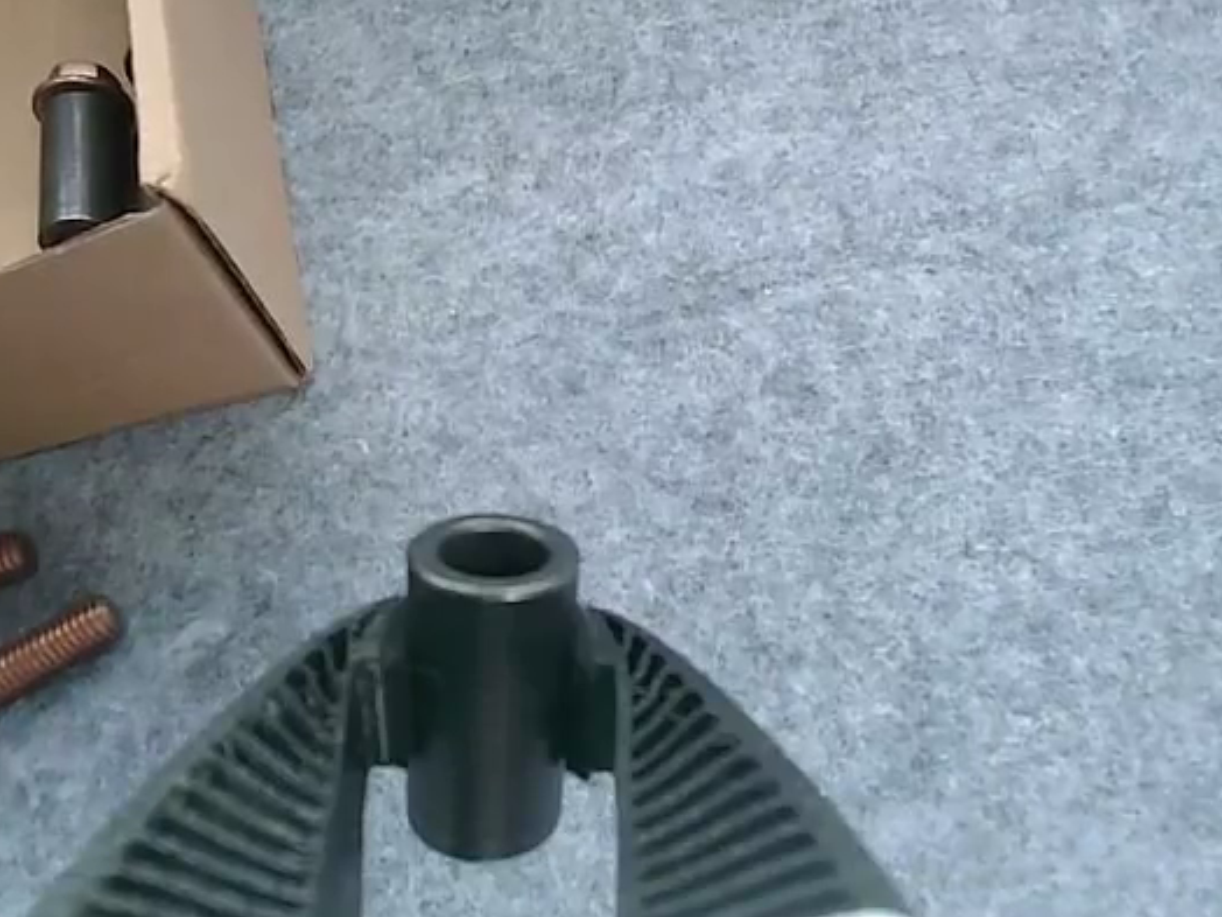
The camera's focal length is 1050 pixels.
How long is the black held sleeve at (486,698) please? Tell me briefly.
In real life, the black held sleeve at (486,698) is about 3.9 centimetres long.
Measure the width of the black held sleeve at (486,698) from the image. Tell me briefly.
The physical width of the black held sleeve at (486,698) comes out to 1.7 centimetres.
